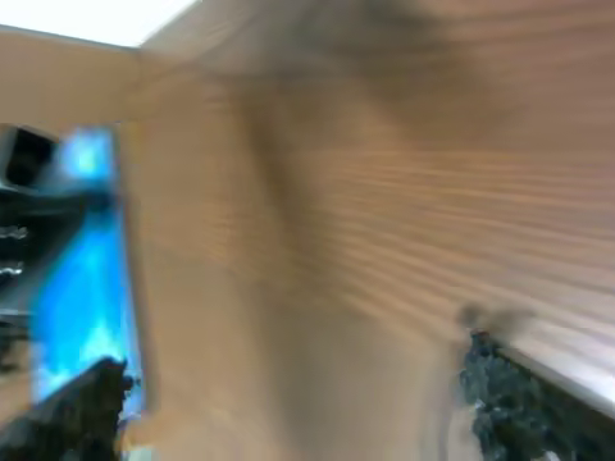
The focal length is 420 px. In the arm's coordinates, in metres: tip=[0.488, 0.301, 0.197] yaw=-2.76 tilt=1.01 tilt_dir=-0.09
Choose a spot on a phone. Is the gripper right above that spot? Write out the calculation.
Phone: pixel (85, 295)
Spot straight below the gripper: (603, 293)
Offset right in the picture: about -0.166 m
Offset up in the picture: about -0.006 m
Picture right, in the arm's axes = (cos(yaw), sin(yaw)) = (cos(-2.76), sin(-2.76)) = (-0.928, -0.372)
Picture up, in the arm's axes = (-sin(yaw), cos(yaw)) = (0.372, -0.928)
Move = offset right * picture right + offset up * picture up = -0.166 * (-0.928, -0.372) + (-0.006) * (0.372, -0.928) = (0.152, 0.067) m
New position = tip + move = (0.488, 0.301) + (0.152, 0.067) = (0.640, 0.368) m
Distance to move = sqrt(0.152^2 + 0.067^2) = 0.166 m
Lined up (within 0.02 m)? 0.166 >= 0.02, so no
